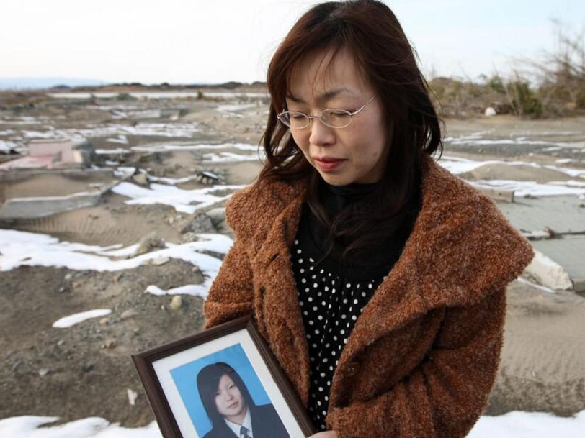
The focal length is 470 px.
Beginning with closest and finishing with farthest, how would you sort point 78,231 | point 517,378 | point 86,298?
1. point 517,378
2. point 86,298
3. point 78,231

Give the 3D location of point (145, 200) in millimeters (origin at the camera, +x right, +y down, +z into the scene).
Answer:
(-2033, -245, 6944)

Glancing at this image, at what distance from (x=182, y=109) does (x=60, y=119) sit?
586 cm

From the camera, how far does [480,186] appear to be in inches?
260

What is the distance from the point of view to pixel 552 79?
55.6 ft

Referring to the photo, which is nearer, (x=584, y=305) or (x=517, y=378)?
(x=517, y=378)

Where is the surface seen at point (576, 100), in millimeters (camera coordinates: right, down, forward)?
(10270, -4305, 16414)

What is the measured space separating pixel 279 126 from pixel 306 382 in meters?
0.63

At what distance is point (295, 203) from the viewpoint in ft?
3.92

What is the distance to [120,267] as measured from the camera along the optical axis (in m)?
4.44

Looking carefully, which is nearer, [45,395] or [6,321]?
[45,395]

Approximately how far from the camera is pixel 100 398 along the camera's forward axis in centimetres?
283

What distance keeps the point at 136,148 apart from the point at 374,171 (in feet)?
39.2

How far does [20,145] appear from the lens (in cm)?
1216

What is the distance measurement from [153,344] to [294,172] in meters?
2.38

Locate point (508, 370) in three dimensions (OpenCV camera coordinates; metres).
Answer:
(1.37, 0.95, 2.80)

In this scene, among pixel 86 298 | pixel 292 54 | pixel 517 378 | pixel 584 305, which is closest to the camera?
pixel 292 54

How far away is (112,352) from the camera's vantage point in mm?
3200

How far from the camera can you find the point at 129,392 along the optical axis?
2867mm

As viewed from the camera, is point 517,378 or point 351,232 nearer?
point 351,232

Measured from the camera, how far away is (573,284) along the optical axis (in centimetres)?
362

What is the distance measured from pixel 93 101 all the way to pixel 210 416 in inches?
1436

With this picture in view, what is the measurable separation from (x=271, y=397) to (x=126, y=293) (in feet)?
10.3
